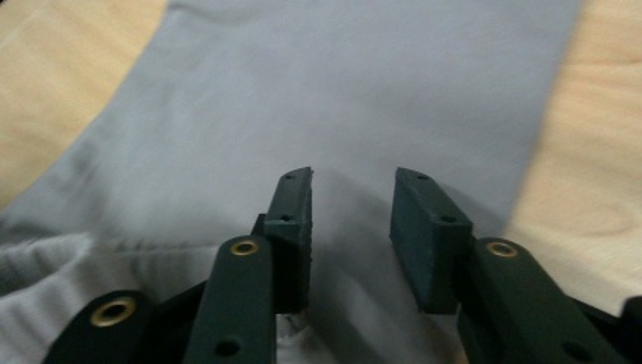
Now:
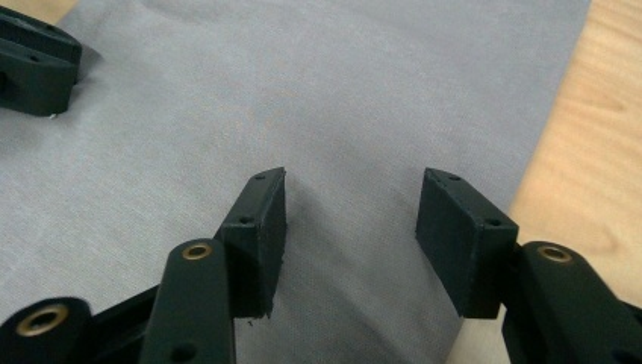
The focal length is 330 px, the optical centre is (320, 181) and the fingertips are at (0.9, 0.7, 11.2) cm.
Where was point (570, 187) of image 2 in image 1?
[575, 166]
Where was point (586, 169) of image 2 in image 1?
[594, 143]
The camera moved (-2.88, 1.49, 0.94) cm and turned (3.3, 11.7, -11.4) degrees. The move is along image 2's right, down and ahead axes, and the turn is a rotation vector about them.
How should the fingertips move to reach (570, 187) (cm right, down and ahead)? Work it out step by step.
Match in image 1: (575, 166)
Lens distortion: small
Corrected for the turn = (575, 166) rotated by (-3.3, -11.7, 11.4) degrees = (478, 224)
Disparity in x = 478 − 570 = -92 px
Pixels from centre = 478 − 320 = 158 px
Depth = (focal length × move right − pixels from centre × move ahead) / disparity = (330 × (-2.88) − 158 × 0.94) / (-92) = (-950.4 − 148.52) / (-92) = -1098.92 / (-92) = 11.9 cm
Right of the camera = (x − centre x) × depth / focal length = (570 − 320) × 11.9 / 330 = 9.0 cm
Down from the camera = (y − centre y) × depth / focal length = (187 − 181) × 11.9 / 330 = 0.2 cm
Offset = (right, down, depth) − fingertips = (9.0, 0.2, 11.9) − (0.9, 0.7, 11.2) = (8.1, -0.5, 0.7) cm
Would closing now pinch that exact spot? no
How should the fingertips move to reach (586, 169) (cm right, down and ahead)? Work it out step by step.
Match in image 1: (594, 143)
Lens distortion: small
Corrected for the turn = (594, 143) rotated by (-3.3, -11.7, 11.4) degrees = (496, 207)
Disparity in x = 496 − 586 = -90 px
Pixels from centre = 496 − 320 = 176 px
Depth = (focal length × move right − pixels from centre × move ahead) / disparity = (330 × (-2.88) − 176 × 0.94) / (-90) = (-950.4 − 165.44) / (-90) = -1115.84 / (-90) = 12.4 cm
Right of the camera = (x − centre x) × depth / focal length = (586 − 320) × 12.4 / 330 = 10.0 cm
Down from the camera = (y − centre y) × depth / focal length = (169 − 181) × 12.4 / 330 = -0.5 cm
Offset = (right, down, depth) − fingertips = (10.0, -0.5, 12.4) − (0.9, 0.7, 11.2) = (9.1, -1.2, 1.2) cm
Would closing now pinch that exact spot? no
